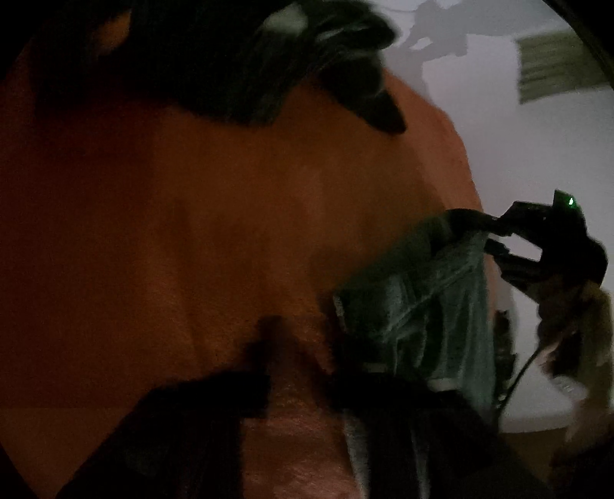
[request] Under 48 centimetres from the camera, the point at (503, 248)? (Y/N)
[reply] Y
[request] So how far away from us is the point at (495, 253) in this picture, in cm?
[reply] 26.8
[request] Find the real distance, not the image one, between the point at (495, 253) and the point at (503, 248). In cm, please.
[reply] 2.0
